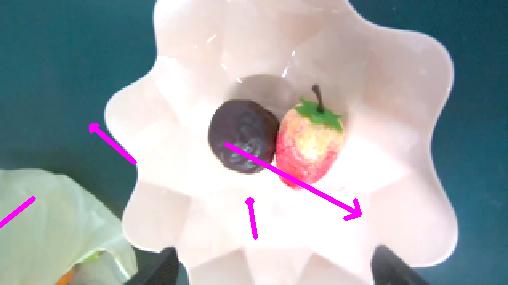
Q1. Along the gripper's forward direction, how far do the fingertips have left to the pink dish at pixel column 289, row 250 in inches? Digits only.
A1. 2.3

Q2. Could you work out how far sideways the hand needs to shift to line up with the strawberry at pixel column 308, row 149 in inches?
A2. right: 1.1

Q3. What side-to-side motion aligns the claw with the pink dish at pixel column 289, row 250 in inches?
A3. right: 0.8

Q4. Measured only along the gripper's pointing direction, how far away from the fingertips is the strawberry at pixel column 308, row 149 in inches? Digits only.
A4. 2.6

